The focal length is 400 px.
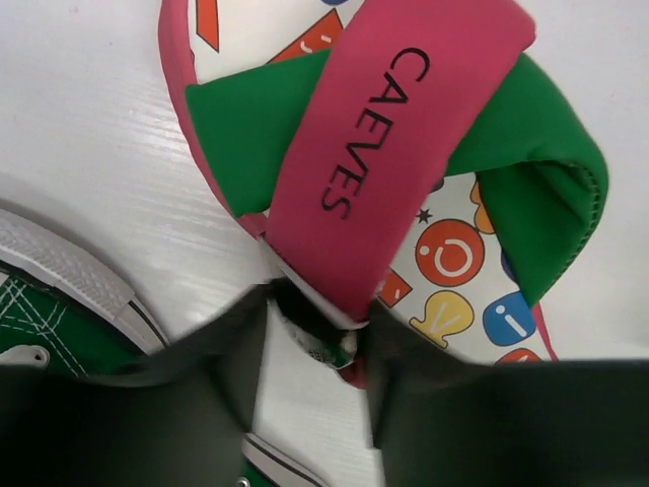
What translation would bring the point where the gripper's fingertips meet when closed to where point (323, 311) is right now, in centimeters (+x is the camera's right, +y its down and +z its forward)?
(0.5, 0.3, -3.0)

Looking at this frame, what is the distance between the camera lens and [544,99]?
0.10 m

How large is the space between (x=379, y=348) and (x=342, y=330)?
33mm

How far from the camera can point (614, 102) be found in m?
0.18

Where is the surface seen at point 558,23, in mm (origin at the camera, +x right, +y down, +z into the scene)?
(99, -97, 169)

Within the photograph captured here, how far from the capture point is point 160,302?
7.23 inches

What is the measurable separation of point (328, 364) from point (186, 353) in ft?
0.18

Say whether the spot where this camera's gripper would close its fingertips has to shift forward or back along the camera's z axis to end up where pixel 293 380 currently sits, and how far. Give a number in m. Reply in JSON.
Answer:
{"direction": "forward", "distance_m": 0.048}

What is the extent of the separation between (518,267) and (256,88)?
11.3cm

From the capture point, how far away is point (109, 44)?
0.519ft

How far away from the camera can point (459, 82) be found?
0.300 feet

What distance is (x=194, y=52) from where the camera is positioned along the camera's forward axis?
131mm

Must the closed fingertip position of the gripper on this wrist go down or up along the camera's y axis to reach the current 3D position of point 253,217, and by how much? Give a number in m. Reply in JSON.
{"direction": "up", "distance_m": 0.027}

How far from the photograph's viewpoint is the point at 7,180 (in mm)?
167

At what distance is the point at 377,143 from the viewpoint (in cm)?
9.8

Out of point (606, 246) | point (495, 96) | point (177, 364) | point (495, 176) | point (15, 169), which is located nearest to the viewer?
point (177, 364)

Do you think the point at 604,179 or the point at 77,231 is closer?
the point at 604,179

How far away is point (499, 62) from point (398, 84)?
0.077 feet

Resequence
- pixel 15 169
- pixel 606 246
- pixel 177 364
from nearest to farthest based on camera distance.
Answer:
pixel 177 364 < pixel 15 169 < pixel 606 246

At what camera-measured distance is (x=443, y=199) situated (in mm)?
148

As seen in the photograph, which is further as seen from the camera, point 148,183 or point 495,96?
point 148,183

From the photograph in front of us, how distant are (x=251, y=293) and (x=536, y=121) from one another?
0.10m

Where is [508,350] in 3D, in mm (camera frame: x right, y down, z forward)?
(73, 41, 160)

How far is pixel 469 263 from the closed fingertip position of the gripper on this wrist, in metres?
0.06

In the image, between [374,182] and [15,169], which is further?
[15,169]

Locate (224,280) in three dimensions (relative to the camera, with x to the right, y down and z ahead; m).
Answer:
(-0.048, 0.014, 0.183)

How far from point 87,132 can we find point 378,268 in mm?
140
